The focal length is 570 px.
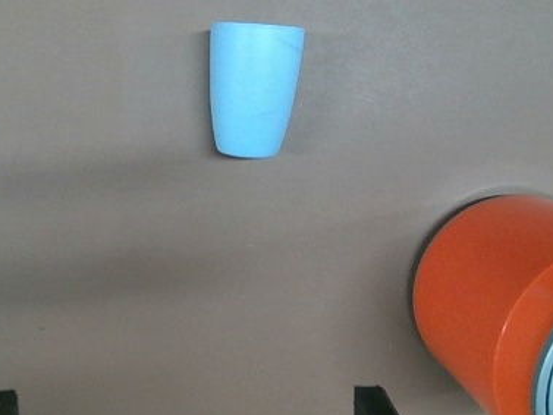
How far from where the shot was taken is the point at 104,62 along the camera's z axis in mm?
488

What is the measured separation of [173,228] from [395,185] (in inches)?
8.19

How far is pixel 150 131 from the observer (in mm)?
504

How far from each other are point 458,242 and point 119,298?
307 millimetres

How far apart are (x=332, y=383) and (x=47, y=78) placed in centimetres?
39.2

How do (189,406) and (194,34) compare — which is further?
(189,406)

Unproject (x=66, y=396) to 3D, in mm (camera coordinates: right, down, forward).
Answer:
(-204, 185, 541)

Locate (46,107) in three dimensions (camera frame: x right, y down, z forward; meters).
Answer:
(-0.207, -0.090, 0.490)

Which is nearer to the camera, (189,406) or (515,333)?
(515,333)

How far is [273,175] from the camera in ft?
1.713

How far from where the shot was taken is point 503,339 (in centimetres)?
38.6

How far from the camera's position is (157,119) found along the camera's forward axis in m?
0.502

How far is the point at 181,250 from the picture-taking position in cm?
52.6

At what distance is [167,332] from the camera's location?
0.539 meters

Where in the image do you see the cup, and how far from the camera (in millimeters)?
[255, 88], 443 millimeters

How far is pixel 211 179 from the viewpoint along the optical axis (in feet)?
1.696

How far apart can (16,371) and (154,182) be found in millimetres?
230

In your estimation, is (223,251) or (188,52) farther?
(223,251)
